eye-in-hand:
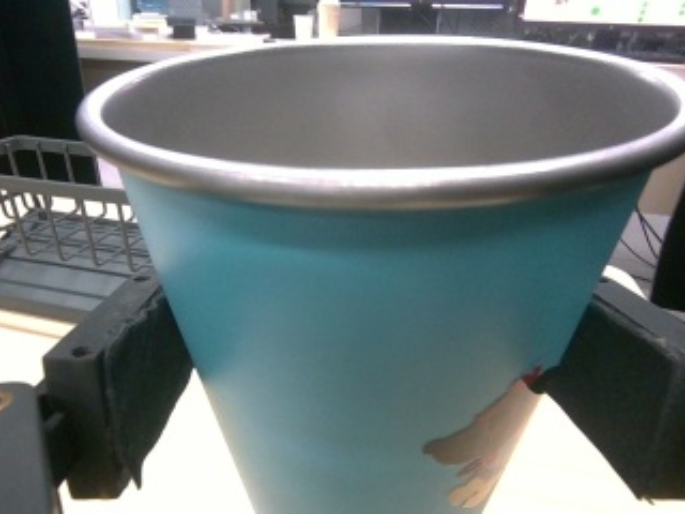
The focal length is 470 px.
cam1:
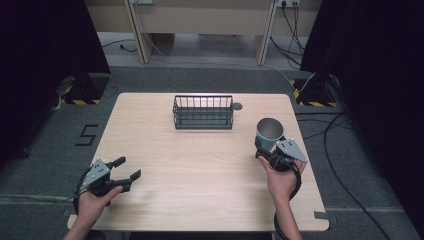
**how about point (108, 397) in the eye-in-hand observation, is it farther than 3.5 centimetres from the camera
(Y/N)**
Y

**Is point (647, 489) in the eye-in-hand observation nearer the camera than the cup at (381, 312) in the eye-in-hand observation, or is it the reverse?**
the cup at (381, 312) in the eye-in-hand observation

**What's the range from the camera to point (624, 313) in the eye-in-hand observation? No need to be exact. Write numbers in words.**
eight centimetres

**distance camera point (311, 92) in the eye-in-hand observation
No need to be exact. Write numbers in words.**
eleven centimetres

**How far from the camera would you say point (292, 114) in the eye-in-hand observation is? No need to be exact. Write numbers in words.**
eleven centimetres

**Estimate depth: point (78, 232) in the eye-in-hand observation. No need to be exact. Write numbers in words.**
thirty-eight centimetres

